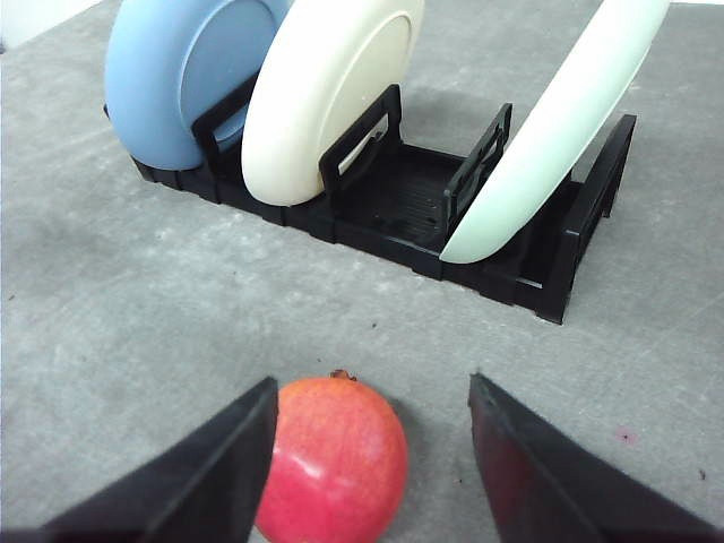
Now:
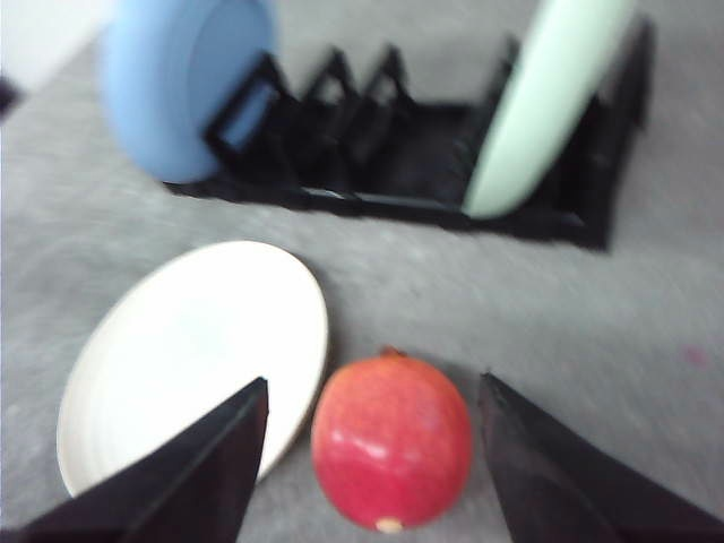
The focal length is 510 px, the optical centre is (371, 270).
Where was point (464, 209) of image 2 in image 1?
[436, 253]
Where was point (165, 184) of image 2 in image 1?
[142, 167]
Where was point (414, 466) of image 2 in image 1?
[348, 492]
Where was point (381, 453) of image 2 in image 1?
[318, 472]
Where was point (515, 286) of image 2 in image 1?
[469, 336]
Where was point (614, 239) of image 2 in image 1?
[569, 312]
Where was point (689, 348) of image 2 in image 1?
[620, 425]
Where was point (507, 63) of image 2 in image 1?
[498, 127]
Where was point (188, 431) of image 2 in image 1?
on the gripper
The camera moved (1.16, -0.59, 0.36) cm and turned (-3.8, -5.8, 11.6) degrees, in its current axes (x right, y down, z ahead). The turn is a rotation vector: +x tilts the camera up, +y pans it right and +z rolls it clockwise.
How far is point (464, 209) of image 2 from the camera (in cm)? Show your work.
Same point in image 1: (436, 253)
Lens distortion: small
With the camera's turn undone = (436, 253) rotated by (3.8, 5.8, -11.6) degrees = (481, 200)
Parallax in x = 481 − 464 = 17 px
Pixels from centre = 481 − 371 = 110 px
Depth = (focal length × move right − pixels from centre × move ahead) / parallax = (510 × 1.16 − 110 × 0.36) / 17 = (591.6 − 39.6) / 17 = 552 / 17 = 32.5 cm
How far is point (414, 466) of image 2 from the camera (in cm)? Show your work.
Same point in image 1: (348, 492)
Lens distortion: small
With the camera's turn undone = (348, 492) rotated by (3.8, 5.8, -11.6) degrees = (440, 449)
Parallax in x = 440 − 414 = 26 px
Pixels from centre = 440 − 371 = 69 px
Depth = (focal length × move right − pixels from centre × move ahead) / parallax = (510 × 1.16 − 69 × 0.36) / 26 = (591.6 − 24.84) / 26 = 566.76 / 26 = 21.8 cm
